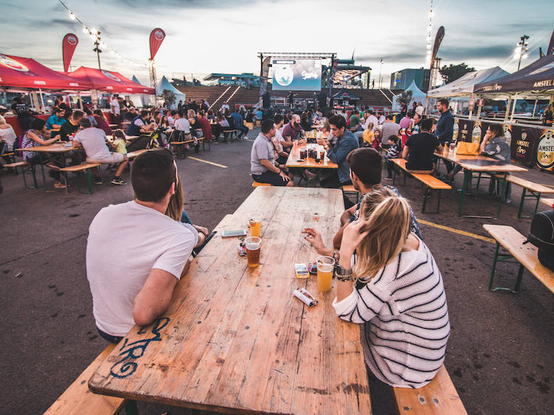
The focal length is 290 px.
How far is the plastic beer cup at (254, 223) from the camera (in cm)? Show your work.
Endpoints: (254, 213), (254, 237)
Real span ≈ 19.3 cm
Apparent span = 237 - 213 = 24 px
Distance from the camera = focal length · real span / apparent span = 290 · 19.3 / 24 = 233.2 cm
